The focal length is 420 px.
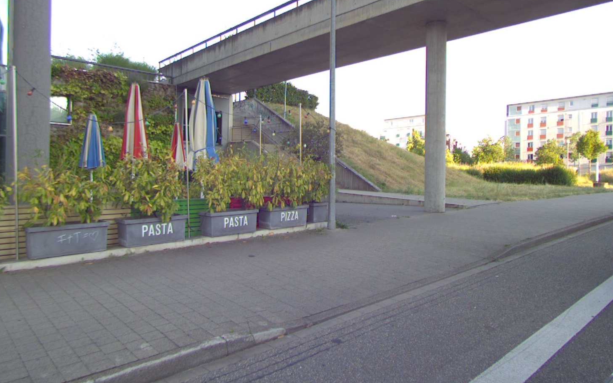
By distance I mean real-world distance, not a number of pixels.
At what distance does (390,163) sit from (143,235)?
2070cm

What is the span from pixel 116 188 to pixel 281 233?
10.2ft

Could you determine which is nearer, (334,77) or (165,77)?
(334,77)

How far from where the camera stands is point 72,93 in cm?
1773

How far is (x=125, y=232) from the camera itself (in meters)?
6.36

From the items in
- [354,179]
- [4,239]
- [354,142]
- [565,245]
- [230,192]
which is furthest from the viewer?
[354,142]

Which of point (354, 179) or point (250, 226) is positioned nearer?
point (250, 226)

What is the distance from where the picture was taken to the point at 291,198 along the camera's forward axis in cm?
858

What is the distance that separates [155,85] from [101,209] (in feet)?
52.3

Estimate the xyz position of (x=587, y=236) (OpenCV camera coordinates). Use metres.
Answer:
(5.87, 0.90, 9.03)

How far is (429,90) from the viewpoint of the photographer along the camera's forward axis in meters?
12.5

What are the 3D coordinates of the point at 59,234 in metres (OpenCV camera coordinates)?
(-3.39, 0.58, 5.63)

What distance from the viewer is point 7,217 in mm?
5626

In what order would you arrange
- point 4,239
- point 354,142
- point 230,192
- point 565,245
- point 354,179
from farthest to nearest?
point 354,142 > point 354,179 > point 565,245 > point 230,192 > point 4,239

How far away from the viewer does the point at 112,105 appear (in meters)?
19.0

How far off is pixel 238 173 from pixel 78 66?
1810 centimetres

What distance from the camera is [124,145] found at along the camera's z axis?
12.0m

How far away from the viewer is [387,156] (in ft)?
91.1

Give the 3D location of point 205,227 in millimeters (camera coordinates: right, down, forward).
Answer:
(-1831, 626, 7507)

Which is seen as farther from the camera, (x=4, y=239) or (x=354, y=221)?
(x=354, y=221)

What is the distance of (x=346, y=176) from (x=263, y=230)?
1382 cm

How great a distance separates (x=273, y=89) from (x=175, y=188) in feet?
74.4

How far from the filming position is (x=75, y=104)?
1790cm
